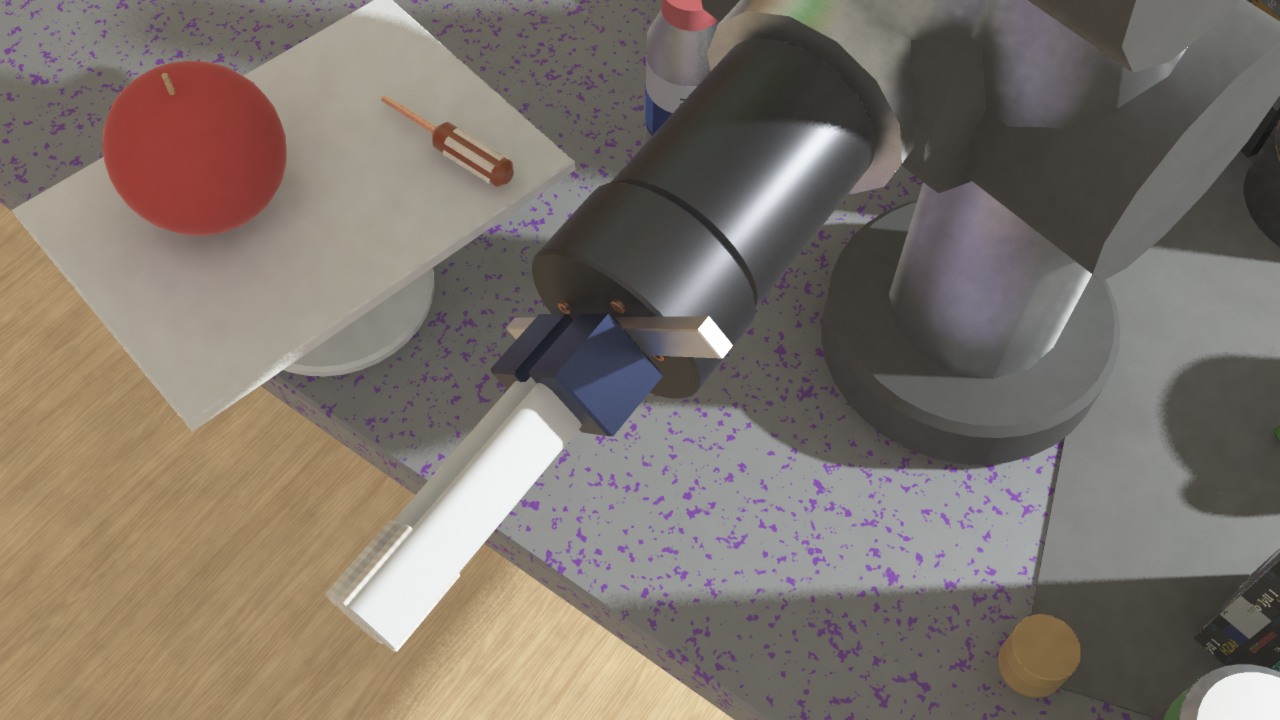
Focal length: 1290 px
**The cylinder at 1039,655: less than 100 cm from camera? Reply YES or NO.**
YES

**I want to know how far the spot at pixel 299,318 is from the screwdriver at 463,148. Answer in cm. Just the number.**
10.7

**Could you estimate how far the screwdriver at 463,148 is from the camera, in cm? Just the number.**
58.2

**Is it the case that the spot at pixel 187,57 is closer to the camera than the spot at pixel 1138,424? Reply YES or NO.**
NO

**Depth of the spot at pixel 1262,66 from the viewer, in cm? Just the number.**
42.9

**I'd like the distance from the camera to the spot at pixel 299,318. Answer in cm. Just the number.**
55.0

